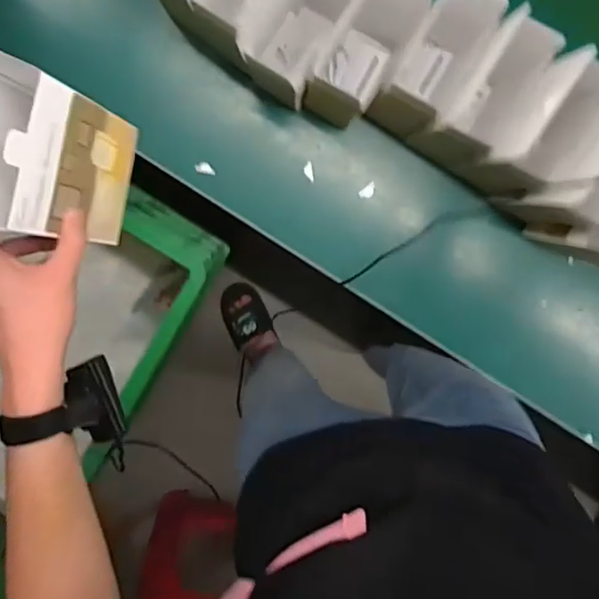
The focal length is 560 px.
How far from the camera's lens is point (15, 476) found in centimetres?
43.2

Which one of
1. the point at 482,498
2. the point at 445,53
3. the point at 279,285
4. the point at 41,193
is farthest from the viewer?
the point at 279,285

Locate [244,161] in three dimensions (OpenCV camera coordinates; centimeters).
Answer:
(-7.2, -18.1, 71.5)

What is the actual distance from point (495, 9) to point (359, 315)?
869mm

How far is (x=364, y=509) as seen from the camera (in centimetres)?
52.6

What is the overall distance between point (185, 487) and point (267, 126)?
42.41 inches

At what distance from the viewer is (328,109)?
621 mm

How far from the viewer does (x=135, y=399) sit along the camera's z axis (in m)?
0.67

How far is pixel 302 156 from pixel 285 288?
0.66 metres

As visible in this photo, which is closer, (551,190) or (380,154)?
(551,190)

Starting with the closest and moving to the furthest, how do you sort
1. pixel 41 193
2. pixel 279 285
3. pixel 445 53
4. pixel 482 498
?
pixel 41 193, pixel 482 498, pixel 445 53, pixel 279 285

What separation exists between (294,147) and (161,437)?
1.10 m

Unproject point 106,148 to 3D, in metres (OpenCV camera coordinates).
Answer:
(-0.176, -0.138, 0.493)

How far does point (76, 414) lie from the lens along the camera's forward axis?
0.45m

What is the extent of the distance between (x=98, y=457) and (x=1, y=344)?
30.8cm

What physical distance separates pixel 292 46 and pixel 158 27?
197 millimetres

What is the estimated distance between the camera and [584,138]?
1.829 ft

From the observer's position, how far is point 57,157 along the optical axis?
0.43 metres

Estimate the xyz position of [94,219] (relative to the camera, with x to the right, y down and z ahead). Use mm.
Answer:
(-187, -74, 502)

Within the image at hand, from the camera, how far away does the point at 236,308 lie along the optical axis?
1.45m

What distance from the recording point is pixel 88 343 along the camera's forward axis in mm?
950

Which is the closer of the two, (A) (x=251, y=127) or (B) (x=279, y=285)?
(A) (x=251, y=127)

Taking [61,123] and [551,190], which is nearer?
[61,123]
